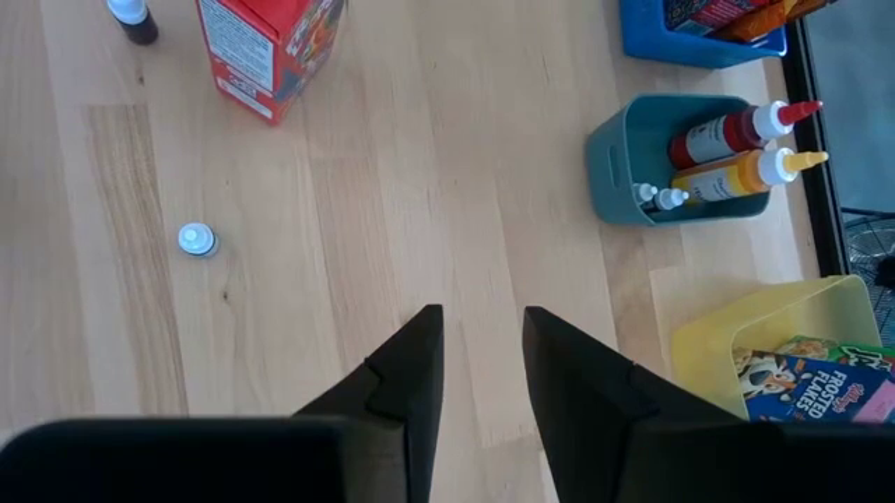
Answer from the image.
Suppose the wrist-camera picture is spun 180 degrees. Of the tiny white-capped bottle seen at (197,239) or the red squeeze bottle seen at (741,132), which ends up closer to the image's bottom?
the red squeeze bottle
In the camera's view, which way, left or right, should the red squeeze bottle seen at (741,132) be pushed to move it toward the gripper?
left
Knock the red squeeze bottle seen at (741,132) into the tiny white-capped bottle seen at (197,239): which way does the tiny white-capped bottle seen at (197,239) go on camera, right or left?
left
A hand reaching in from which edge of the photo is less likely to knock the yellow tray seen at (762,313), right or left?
left
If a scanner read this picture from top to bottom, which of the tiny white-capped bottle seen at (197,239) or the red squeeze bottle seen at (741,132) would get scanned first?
the red squeeze bottle
